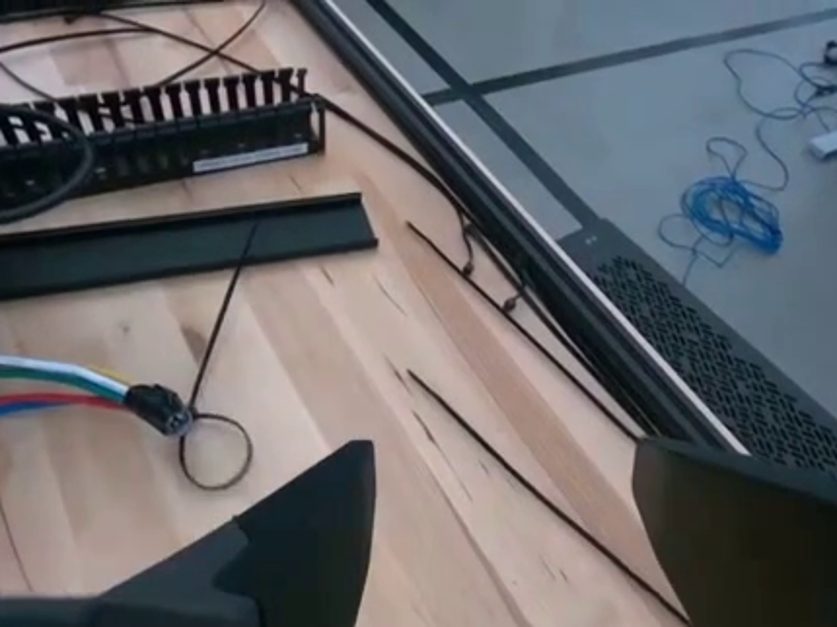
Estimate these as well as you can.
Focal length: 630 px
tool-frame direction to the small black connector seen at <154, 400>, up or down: down
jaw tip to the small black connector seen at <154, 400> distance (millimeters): 279
